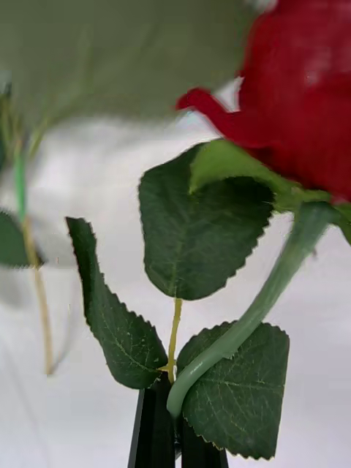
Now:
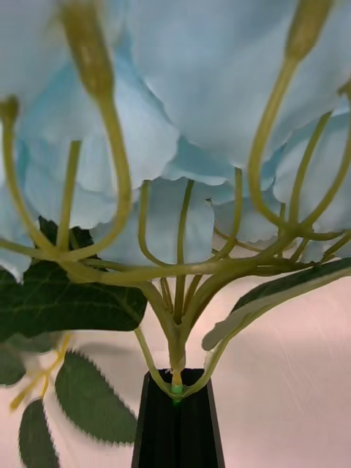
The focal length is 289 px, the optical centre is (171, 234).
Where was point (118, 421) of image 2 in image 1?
[19, 249]
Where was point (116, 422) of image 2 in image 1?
[18, 250]
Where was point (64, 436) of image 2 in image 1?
out of view
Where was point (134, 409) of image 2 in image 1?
[41, 269]
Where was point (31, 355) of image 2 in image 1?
out of view
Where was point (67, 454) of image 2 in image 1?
out of view
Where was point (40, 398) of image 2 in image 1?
out of view
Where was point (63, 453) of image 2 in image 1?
out of view
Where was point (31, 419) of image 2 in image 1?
out of view
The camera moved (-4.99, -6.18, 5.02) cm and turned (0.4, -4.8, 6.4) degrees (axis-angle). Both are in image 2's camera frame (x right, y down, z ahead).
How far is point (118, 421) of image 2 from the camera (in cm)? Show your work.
Same point in image 1: (19, 249)
Lens distortion: small
With the camera's turn undone = (19, 249) rotated by (-0.4, 4.8, -6.4) degrees = (51, 265)
Disparity in y = 265 − 421 = -156 px
Pixels from centre = 265 − 234 = 31 px
Depth = (focal length × move down − pixels from centre × move ahead) ÷ disparity = (289 × (-6.18) − 31 × 5.02) ÷ (-156) = (-1786.02 − 155.62) ÷ (-156) = -1941.64 ÷ (-156) = 12.4 cm
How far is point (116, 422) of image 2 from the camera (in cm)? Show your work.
Same point in image 1: (18, 250)
Lens distortion: small
With the camera's turn undone = (18, 250) rotated by (-0.4, 4.8, -6.4) degrees = (50, 266)
Disparity in y = 266 − 422 = -156 px
Pixels from centre = 266 − 234 = 32 px
Depth = (focal length × move down − pixels from centre × move ahead) ÷ disparity = (289 × (-6.18) − 32 × 5.02) ÷ (-156) = (-1786.02 − 160.64) ÷ (-156) = -1946.66 ÷ (-156) = 12.5 cm
